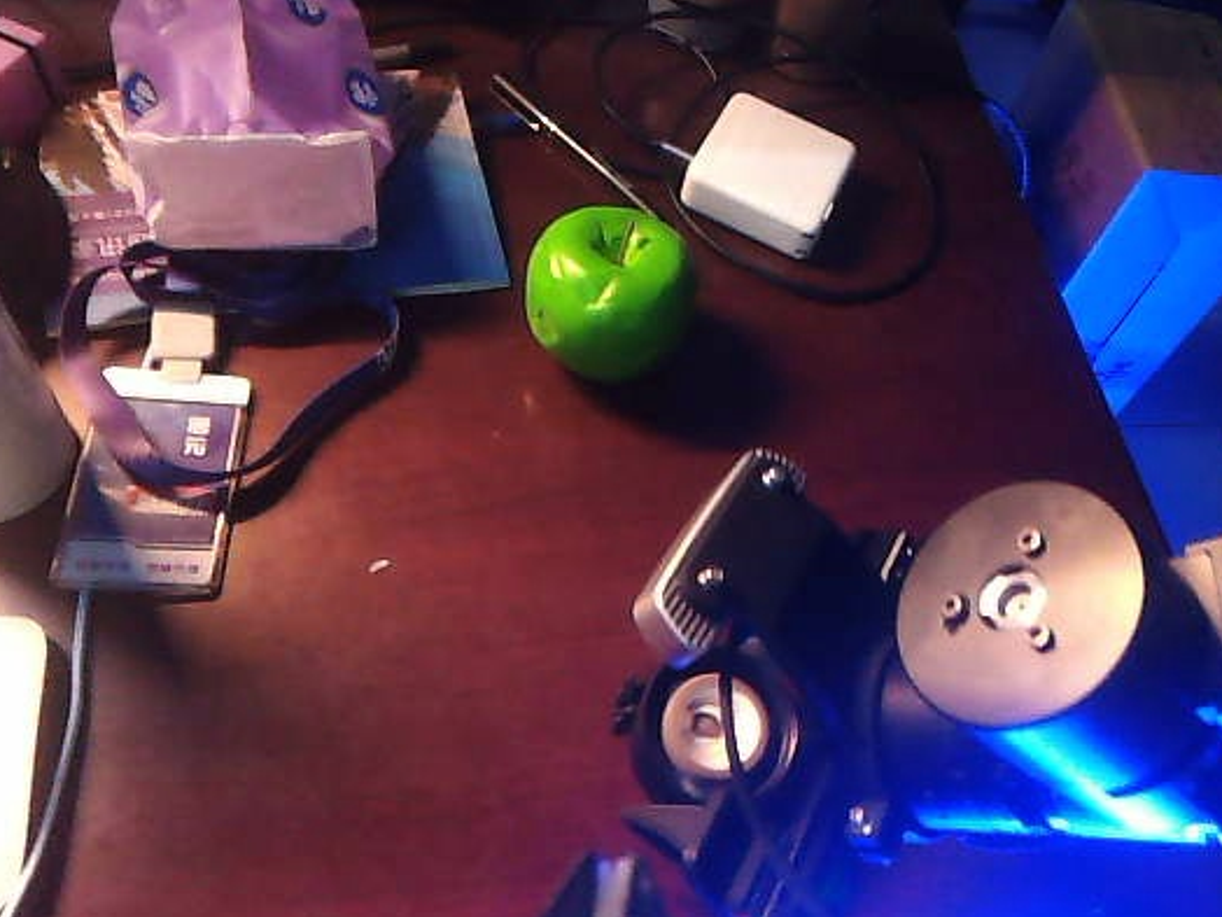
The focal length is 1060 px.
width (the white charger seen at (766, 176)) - 7.9 centimeters.
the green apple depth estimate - 46.5 centimeters.
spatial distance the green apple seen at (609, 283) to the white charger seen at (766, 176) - 15.4 centimeters.
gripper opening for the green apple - 7.6 centimeters.
